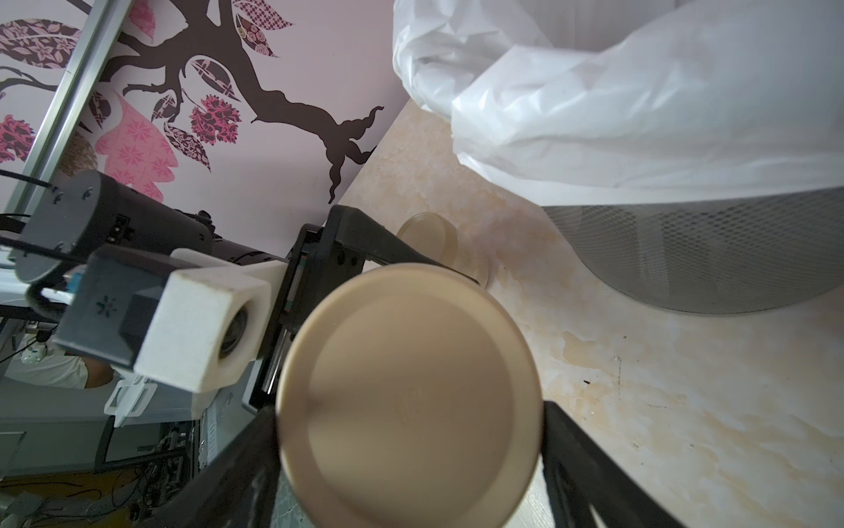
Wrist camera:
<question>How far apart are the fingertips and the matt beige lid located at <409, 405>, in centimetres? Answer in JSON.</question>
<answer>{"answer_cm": 1.1}</answer>
